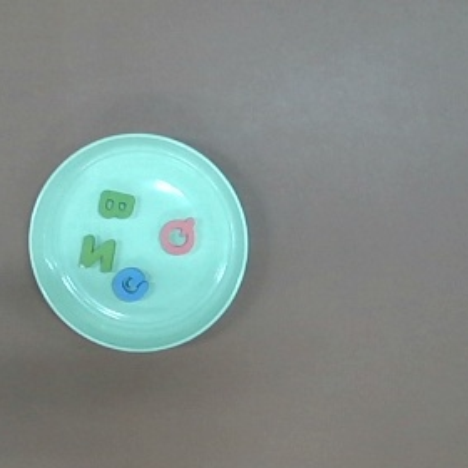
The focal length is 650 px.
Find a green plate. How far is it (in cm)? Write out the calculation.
Position in the image: (139, 238)
Edge pixels: (29, 243), (246, 243)
Apparent size = 246 − 29 = 217 px
Physical size ≈ 19.7 cm
Distance from the camera = focal length × physical size ÷ apparent size = 650 × 19.7 ÷ 217 = 59.0 cm
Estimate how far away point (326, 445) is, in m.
0.627
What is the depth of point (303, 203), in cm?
59.9
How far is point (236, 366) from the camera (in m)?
0.620
